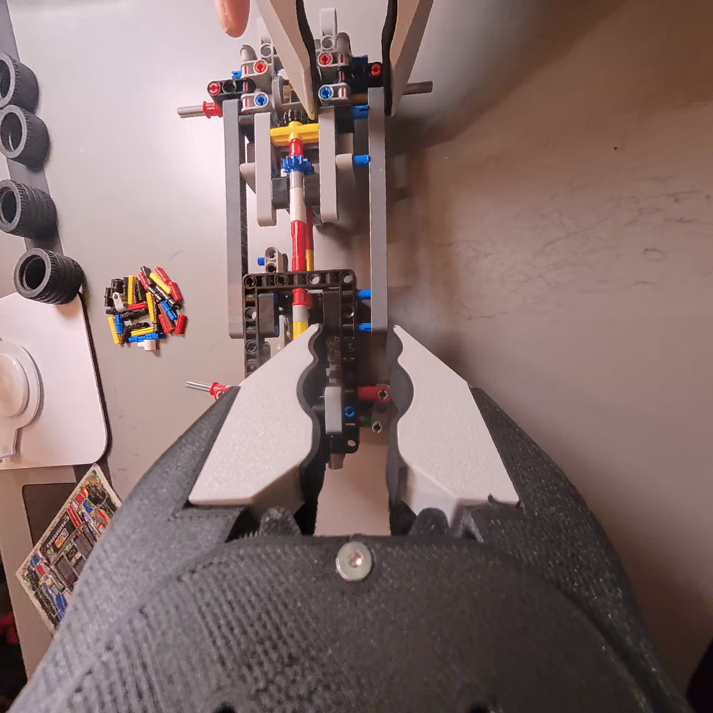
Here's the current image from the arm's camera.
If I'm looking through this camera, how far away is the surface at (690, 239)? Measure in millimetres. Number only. 139
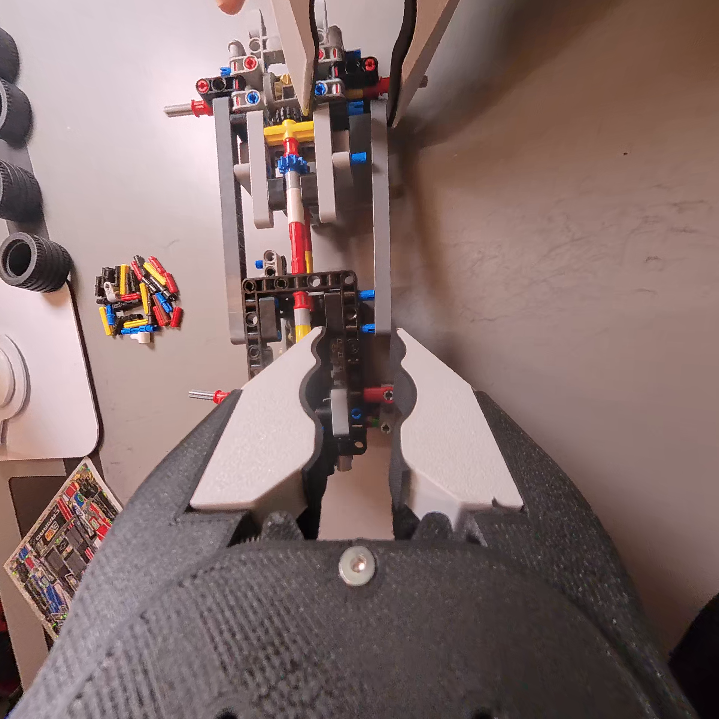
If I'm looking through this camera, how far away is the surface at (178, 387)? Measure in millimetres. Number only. 235
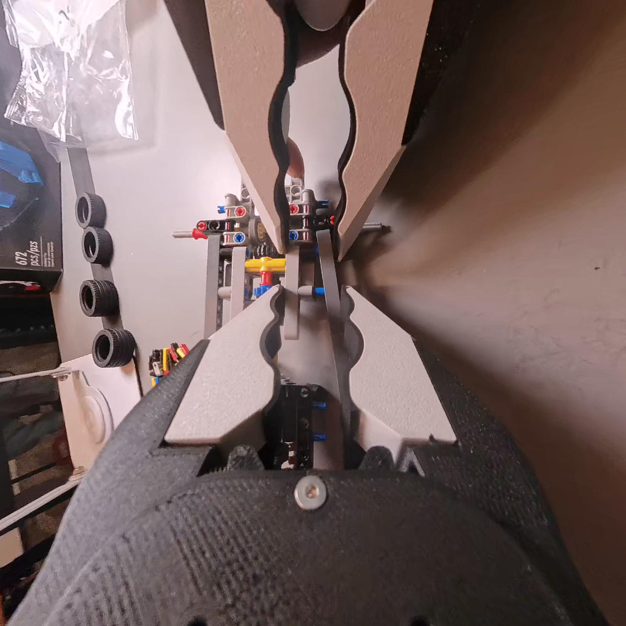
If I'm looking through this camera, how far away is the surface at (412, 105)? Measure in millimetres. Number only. 94
